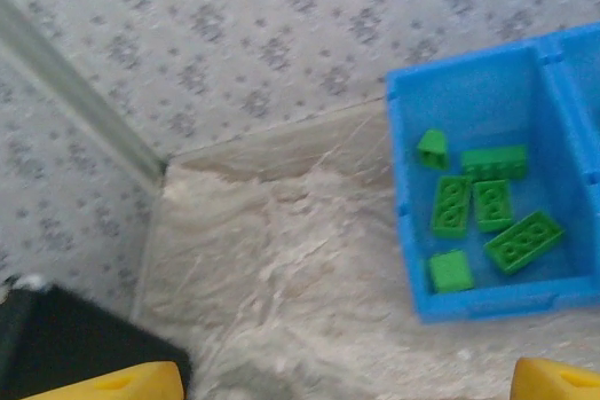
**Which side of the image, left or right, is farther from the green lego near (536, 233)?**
left

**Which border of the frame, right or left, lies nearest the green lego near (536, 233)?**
right

